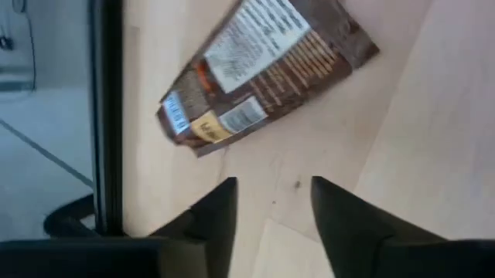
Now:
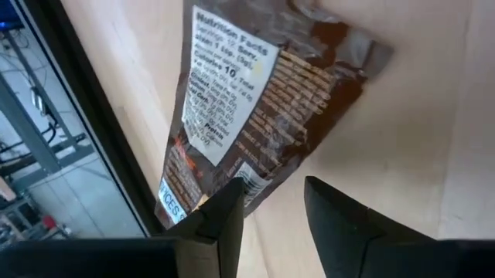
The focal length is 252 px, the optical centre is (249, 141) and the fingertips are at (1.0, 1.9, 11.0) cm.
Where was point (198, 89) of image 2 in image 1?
[233, 35]
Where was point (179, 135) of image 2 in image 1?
[198, 60]
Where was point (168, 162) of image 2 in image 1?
[182, 80]
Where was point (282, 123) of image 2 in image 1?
[292, 77]
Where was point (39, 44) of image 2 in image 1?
out of view
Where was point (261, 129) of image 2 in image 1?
[274, 77]
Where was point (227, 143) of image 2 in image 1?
[243, 80]
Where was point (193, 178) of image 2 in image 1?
[204, 97]
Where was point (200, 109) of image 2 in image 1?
[230, 49]
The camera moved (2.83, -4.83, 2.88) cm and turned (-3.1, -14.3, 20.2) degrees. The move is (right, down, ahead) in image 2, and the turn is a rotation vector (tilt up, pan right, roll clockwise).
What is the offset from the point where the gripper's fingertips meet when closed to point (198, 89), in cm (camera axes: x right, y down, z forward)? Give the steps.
Same point in image 1: (233, 35)
Lens distortion: small
Without the rotation = (233, 35) rotated by (3.1, 14.3, -20.2) degrees = (256, 20)
Parallax in y = 20 - 89 = -69 px
Pixels from centre = 20 - 141 = -121 px
Depth = (focal length * move down - pixels from centre * move ahead) / parallax = (252 * (-4.83) - (-121) * 2.88) / (-69) = (-1217.16 - (-348.48)) / (-69) = -868.68 / (-69) = 12.6 cm
Right of the camera = (x - centre x) * depth / focal length = (198 - 249) * 12.6 / 252 = -2.6 cm
Down from the camera = (y - centre y) * depth / focal length = (89 - 141) * 12.6 / 252 = -2.6 cm
Offset = (right, down, depth) - fingertips = (-2.6, -2.6, 12.6) - (1.0, 1.9, 11.0) = (-3.6, -4.5, 1.6) cm
Between the fingers? no
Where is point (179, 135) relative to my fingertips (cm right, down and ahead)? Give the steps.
Same point in image 1: (198, 60)
Lens distortion: small
Without the rotation = (198, 60) rotated by (3.1, 14.3, -20.2) degrees = (233, 59)
Parallax in y = 59 - 135 = -76 px
Pixels from centre = 59 - 141 = -82 px
Depth = (focal length * move down - pixels from centre * move ahead) / parallax = (252 * (-4.83) - (-82) * 2.88) / (-76) = (-1217.16 - (-236.16)) / (-76) = -981 / (-76) = 12.9 cm
Right of the camera = (x - centre x) * depth / focal length = (179 - 249) * 12.9 / 252 = -3.6 cm
Down from the camera = (y - centre y) * depth / focal length = (135 - 141) * 12.9 / 252 = -0.3 cm
Offset = (right, down, depth) - fingertips = (-3.6, -0.3, 12.9) - (1.0, 1.9, 11.0) = (-4.6, -2.2, 1.9) cm
Between the fingers? no
